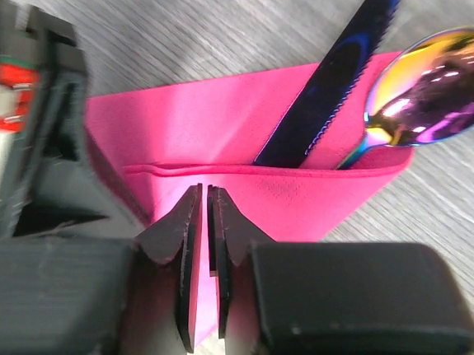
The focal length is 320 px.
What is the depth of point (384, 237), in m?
0.16
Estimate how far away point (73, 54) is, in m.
0.10
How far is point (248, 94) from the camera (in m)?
0.16
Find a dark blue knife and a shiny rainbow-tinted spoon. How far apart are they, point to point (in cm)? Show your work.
Dark blue knife: pixel (342, 83), depth ≈ 14.3 cm
Shiny rainbow-tinted spoon: pixel (420, 83), depth ≈ 12.0 cm
Difference across the image ≈ 2.1 cm
Depth difference = 14.3 - 12.0 = 2.3 cm
Distance = √(difference across the image² + depth difference²) = √(2.1² + 2.3²) = 3.1 cm
